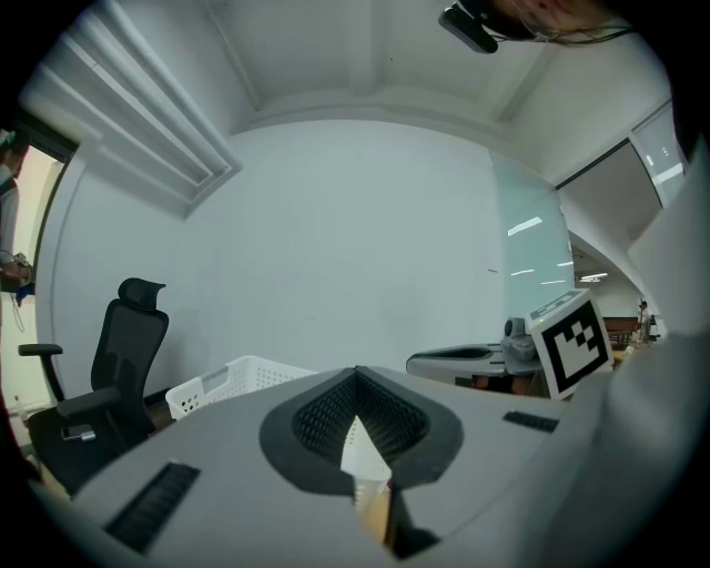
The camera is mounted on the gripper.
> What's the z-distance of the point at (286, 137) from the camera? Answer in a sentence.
The point at (286, 137) has a depth from the camera of 102.2 centimetres.
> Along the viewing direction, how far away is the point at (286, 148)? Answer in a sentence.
The distance from the camera to the point at (286, 148) is 100.6 centimetres.
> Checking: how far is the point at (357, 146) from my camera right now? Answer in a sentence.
The z-distance from the camera to the point at (357, 146) is 100.1 centimetres.
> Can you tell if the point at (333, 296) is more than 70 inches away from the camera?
No
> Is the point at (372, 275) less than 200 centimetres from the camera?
Yes
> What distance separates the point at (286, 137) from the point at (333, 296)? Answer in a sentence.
The straight-line distance between the point at (286, 137) and the point at (333, 296) is 132.1 centimetres.
